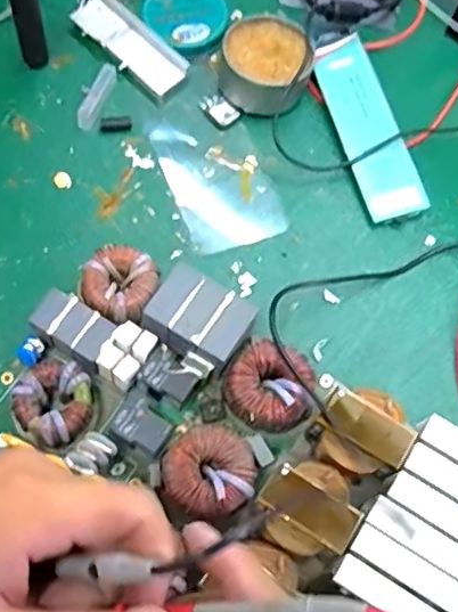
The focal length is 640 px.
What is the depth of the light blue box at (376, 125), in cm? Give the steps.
Opposite edges: (330, 44), (402, 219)
Physical size: about 13.2 cm
Size in pixels = sqrt((402 - 330)^2 + (219 - 44)^2) = 189 px
Depth = focal length * physical size / size in pixels = 640 * 13.2 / 189 = 44.7 cm
